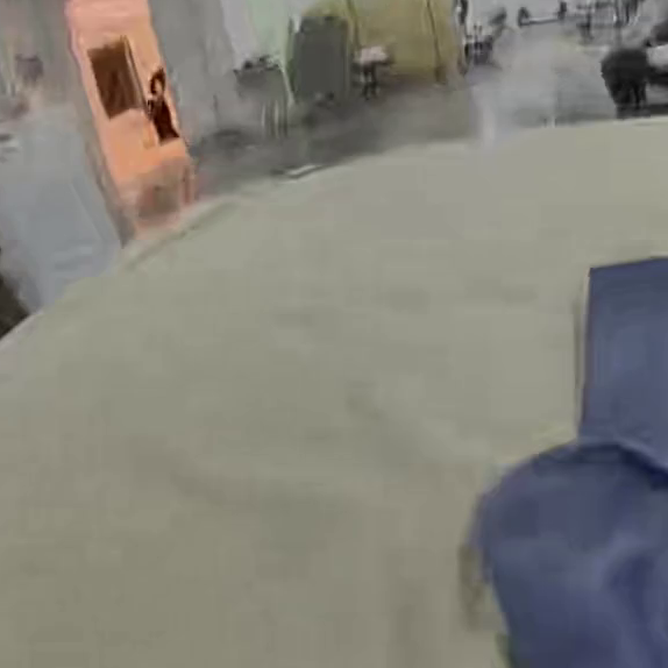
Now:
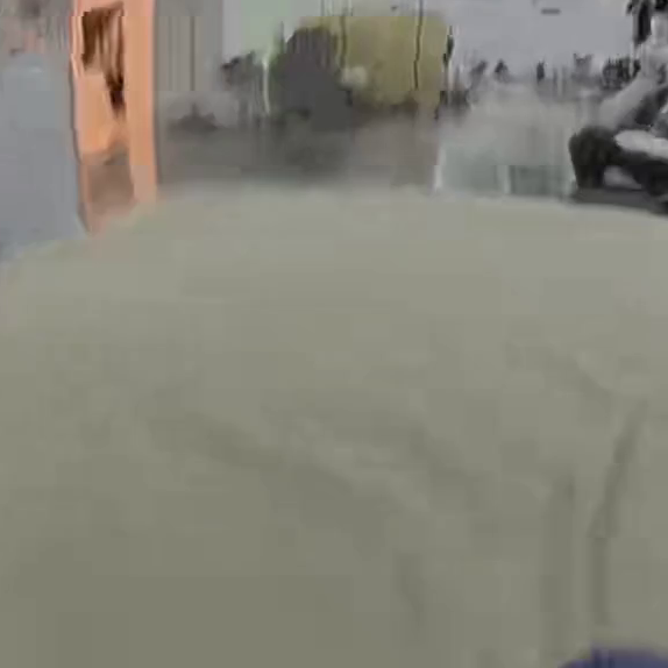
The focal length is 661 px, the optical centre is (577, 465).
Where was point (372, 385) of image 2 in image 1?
[337, 368]
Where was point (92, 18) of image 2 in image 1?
[101, 62]
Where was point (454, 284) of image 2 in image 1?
[446, 232]
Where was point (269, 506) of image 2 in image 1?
[203, 540]
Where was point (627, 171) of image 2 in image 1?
[666, 86]
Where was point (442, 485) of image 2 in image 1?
[395, 478]
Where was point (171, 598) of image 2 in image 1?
out of view
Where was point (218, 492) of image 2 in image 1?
[156, 532]
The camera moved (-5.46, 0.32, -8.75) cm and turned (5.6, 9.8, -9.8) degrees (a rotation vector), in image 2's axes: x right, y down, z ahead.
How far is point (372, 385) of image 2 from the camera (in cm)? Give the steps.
In image 1: (337, 368)
Lens distortion: too large to triangulate
Estimated depth ~ 43.4 cm
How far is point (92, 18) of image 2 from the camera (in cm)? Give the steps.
In image 1: (101, 62)
Lens distortion: too large to triangulate
Estimated depth ~ 460.0 cm
